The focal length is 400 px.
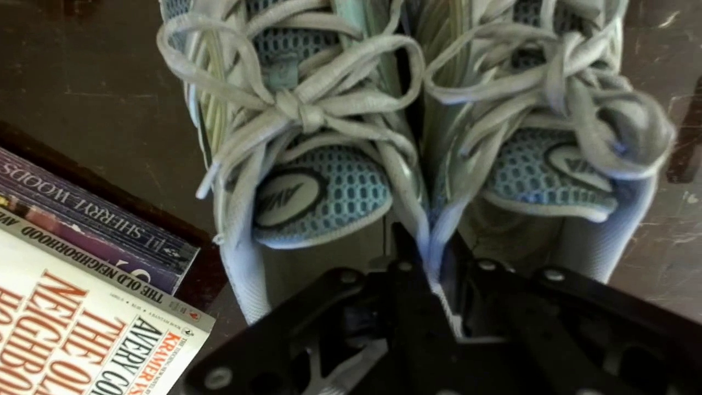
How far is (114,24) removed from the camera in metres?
0.21

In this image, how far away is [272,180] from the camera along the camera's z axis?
13.2cm

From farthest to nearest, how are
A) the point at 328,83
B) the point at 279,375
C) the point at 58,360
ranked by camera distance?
the point at 58,360
the point at 328,83
the point at 279,375

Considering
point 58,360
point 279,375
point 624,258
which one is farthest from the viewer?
point 624,258

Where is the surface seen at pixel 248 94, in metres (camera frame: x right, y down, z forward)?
(-0.032, -0.033, 0.125)

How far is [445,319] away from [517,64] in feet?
0.30

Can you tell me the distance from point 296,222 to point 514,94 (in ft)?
0.27

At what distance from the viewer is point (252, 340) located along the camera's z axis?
0.09 metres

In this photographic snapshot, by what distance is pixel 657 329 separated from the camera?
0.10 m

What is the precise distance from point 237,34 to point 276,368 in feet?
0.33

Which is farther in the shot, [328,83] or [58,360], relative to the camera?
[58,360]

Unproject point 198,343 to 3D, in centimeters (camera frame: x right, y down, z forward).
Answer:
(-8.5, 7.9, 22.2)

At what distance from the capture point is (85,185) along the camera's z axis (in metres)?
0.24

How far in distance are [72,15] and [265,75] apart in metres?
0.15

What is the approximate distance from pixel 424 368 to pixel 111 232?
0.687ft

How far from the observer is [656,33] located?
224 mm

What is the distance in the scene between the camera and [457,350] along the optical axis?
0.271 ft

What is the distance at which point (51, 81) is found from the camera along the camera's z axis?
216 millimetres

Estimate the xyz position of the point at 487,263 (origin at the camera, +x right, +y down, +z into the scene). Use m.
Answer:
(0.043, 0.020, 0.129)

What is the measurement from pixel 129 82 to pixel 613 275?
32.9 cm

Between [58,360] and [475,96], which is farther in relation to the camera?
[58,360]

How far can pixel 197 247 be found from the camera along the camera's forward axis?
25.0 cm
